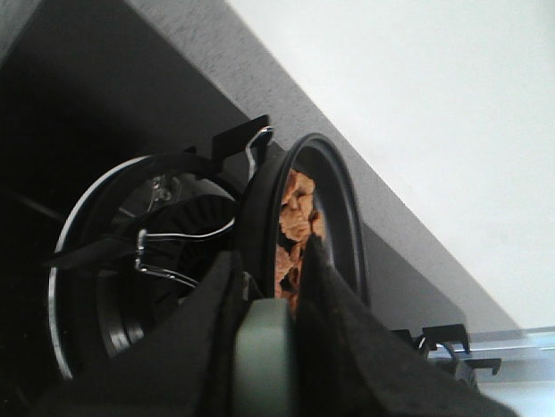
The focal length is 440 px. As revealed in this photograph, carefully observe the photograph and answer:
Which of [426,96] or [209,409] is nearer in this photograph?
[209,409]

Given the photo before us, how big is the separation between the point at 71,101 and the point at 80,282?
0.105m

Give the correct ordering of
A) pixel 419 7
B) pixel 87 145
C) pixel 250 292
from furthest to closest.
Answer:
pixel 419 7, pixel 87 145, pixel 250 292

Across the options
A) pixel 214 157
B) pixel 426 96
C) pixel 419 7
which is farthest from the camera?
pixel 426 96

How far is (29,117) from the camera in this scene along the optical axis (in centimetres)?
22.6

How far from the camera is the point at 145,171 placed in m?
0.260

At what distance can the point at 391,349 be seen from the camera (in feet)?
0.251

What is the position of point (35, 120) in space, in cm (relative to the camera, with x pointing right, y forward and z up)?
(-12.6, 22.8, 4.6)

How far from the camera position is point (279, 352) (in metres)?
0.094

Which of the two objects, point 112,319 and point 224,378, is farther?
point 112,319

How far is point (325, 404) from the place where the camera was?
80mm

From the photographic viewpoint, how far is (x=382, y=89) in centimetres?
46.8

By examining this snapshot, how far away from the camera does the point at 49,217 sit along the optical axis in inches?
8.77

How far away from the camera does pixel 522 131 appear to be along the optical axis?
19.68 inches

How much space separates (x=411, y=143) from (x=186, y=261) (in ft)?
1.271

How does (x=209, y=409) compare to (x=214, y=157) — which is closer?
(x=209, y=409)

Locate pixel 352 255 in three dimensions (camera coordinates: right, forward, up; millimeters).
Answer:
(55, 324, -34)

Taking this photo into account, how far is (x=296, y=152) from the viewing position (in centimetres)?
21.9

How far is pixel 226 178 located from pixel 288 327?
0.236 meters

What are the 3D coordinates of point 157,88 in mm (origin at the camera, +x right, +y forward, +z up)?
(-84, 305, 84)

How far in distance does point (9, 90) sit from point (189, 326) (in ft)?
0.660

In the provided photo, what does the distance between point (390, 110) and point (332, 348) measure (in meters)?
0.452

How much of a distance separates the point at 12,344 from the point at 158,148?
144 millimetres
